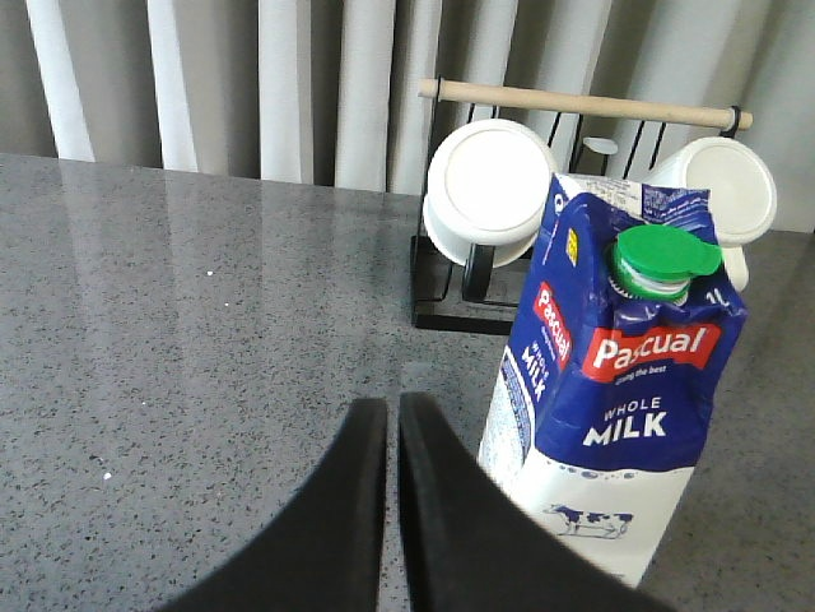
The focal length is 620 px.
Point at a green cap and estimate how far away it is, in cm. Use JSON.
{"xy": [657, 258], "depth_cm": 22.1}
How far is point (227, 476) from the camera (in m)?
0.36
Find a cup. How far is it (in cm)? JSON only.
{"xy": [490, 168], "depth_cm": 41.3}
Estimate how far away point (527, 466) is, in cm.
26.3
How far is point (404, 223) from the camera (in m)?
0.64
